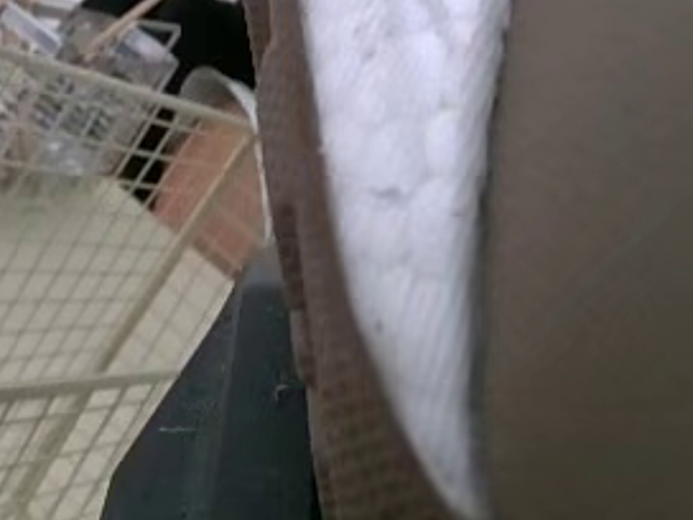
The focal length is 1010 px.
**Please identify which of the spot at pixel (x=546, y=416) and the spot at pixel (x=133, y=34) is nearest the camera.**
the spot at pixel (x=546, y=416)

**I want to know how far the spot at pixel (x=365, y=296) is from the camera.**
6 centimeters from the camera.

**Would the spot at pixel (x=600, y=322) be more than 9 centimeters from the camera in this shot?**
Nope.

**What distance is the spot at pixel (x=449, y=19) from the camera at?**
Approximately 6 centimeters.

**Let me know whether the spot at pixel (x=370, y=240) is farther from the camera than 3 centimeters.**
Yep.

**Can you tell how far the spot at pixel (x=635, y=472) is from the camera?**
Approximately 6 centimeters.

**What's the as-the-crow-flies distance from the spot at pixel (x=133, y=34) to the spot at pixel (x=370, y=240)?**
Around 74 centimeters, point to point.

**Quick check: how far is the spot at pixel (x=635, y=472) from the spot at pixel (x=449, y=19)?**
Around 3 centimeters.

